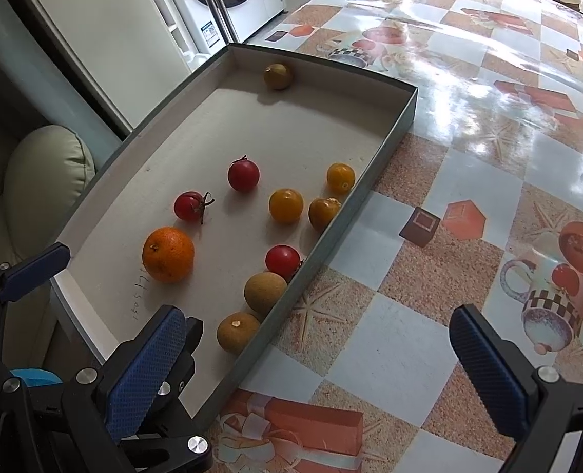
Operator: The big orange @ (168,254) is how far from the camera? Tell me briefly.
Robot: Estimated at 19.4 centimeters.
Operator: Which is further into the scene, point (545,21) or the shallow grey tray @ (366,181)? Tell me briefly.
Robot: Point (545,21) is more distant.
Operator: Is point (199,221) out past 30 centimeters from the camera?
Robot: no
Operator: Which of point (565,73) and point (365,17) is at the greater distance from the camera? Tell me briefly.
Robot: Point (365,17) lies farther out.
